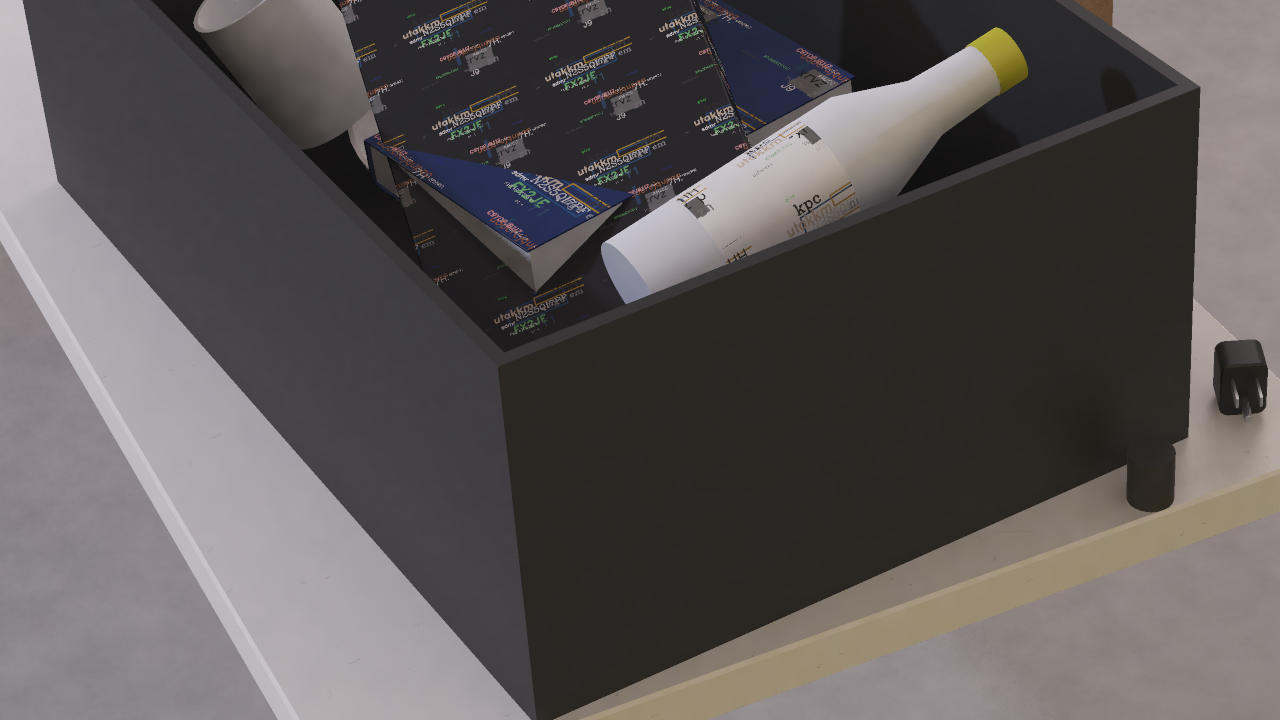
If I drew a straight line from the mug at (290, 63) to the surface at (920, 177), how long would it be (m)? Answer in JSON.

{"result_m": 0.37}

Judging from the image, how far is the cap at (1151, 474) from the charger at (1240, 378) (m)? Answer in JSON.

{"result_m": 0.10}

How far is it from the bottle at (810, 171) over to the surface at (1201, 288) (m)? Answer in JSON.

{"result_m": 1.38}

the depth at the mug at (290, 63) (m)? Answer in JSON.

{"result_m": 2.03}

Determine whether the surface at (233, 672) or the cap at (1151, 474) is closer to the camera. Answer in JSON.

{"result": "cap at (1151, 474)"}

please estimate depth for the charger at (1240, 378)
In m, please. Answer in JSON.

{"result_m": 1.88}

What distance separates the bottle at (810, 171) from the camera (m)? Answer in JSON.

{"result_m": 1.73}

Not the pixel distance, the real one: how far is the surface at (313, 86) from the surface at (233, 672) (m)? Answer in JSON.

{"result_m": 0.79}

